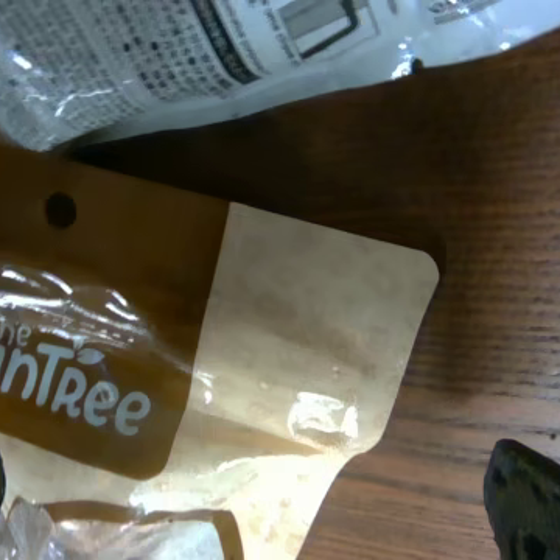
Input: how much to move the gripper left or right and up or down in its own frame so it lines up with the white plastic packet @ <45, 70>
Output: left by 1.6in; up by 2.6in
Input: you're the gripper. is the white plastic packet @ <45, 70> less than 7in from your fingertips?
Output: yes
